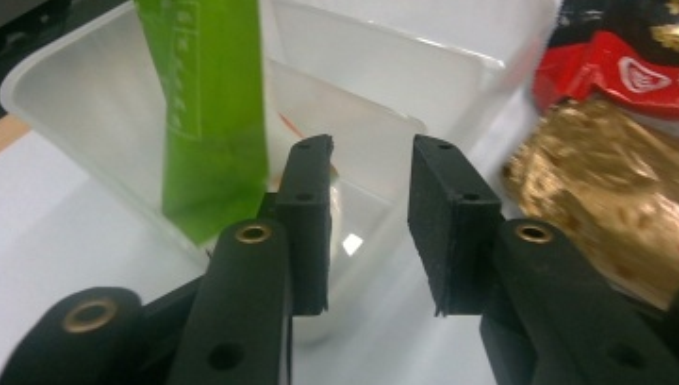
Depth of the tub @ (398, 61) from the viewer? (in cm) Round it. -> approx. 21 cm
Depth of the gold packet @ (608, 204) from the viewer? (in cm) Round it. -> approx. 16 cm
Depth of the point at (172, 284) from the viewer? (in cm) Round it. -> approx. 20 cm
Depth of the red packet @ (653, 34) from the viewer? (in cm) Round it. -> approx. 23 cm
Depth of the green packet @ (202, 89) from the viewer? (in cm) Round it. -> approx. 11 cm
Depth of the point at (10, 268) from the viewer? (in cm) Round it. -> approx. 22 cm
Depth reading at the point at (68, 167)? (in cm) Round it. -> approx. 26 cm
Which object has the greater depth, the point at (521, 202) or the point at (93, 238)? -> the point at (93, 238)
